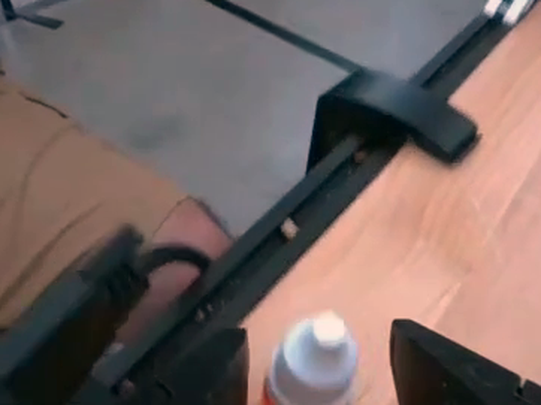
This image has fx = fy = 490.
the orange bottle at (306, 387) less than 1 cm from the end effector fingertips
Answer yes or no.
no
